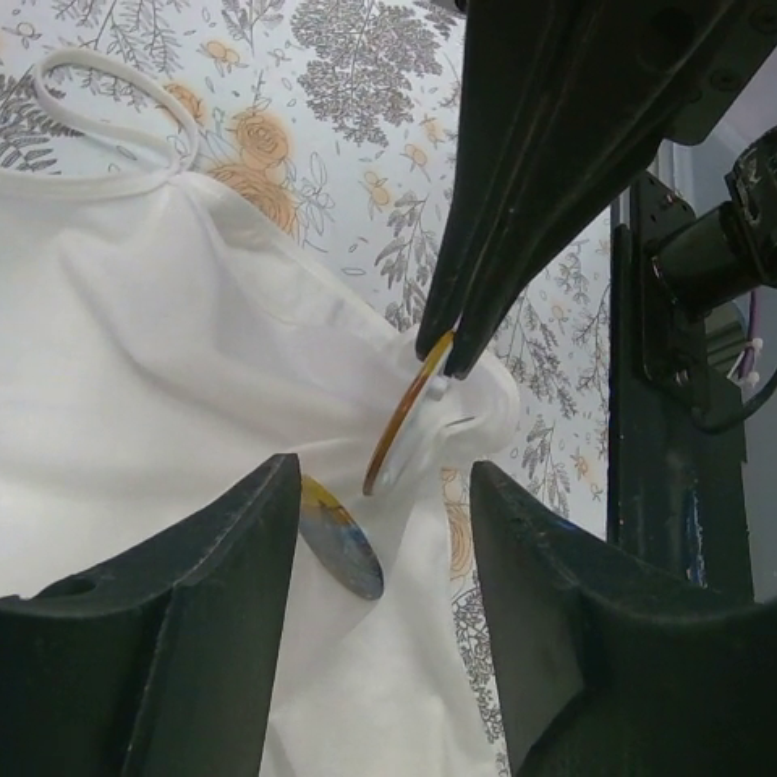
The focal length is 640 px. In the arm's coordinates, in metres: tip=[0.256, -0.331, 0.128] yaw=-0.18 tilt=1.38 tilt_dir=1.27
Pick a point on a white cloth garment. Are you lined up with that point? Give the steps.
White cloth garment: at (107, 343)
Spot straight below the gripper: (236, 554)
Offset right in the image ≈ -0.058 m
Offset up in the image ≈ 0.068 m
Image right, in the arm's axes = (cos(yaw), sin(yaw)) = (cos(-0.18), sin(-0.18)) = (0.984, -0.179)
Image up, in the arm's axes = (-sin(yaw), cos(yaw)) = (0.179, 0.984)
Move = offset right × image right + offset up × image up = -0.058 × (0.984, -0.179) + 0.068 × (0.179, 0.984) = (-0.045, 0.077) m
New position = tip + move = (0.256, -0.331) + (-0.045, 0.077) = (0.211, -0.254) m
Length of the move = √((-0.045)² + 0.077²) = 0.089 m
Lined up (within 0.02 m)? 0.089 ≥ 0.02, so no
